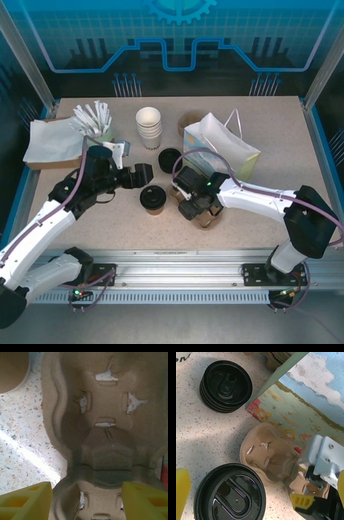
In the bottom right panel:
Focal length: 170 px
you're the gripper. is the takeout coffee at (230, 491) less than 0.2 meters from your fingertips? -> yep
